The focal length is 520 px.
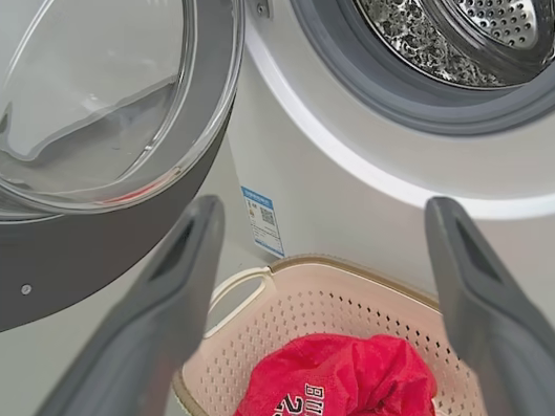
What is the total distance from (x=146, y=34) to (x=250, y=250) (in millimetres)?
544

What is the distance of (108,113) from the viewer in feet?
1.18

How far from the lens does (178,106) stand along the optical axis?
1.306 ft

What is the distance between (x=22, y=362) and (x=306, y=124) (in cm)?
51.7

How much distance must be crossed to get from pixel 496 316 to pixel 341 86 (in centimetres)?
45.8

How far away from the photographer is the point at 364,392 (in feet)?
1.58

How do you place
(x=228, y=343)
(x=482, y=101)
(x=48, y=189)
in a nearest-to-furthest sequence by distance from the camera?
1. (x=48, y=189)
2. (x=482, y=101)
3. (x=228, y=343)

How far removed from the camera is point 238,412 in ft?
1.72

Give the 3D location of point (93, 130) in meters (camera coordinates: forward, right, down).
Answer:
(0.353, -0.126, -0.053)

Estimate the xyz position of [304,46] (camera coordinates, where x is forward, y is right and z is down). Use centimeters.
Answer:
(52.5, 2.5, -16.6)

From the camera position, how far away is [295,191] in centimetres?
62.8

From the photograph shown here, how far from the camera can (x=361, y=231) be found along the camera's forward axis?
22.83 inches

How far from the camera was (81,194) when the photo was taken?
0.35 meters

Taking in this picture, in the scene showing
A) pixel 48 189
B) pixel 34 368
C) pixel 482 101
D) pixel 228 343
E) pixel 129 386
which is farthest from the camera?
pixel 34 368

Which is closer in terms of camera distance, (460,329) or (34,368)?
(460,329)

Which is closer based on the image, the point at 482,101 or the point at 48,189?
the point at 48,189

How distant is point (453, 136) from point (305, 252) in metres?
0.28

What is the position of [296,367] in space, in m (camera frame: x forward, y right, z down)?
(0.528, 0.017, 0.164)

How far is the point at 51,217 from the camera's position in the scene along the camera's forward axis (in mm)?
374

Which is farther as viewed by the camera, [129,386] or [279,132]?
[279,132]

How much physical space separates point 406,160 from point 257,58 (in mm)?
198

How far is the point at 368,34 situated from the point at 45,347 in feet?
2.00

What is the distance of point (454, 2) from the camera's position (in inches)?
29.37
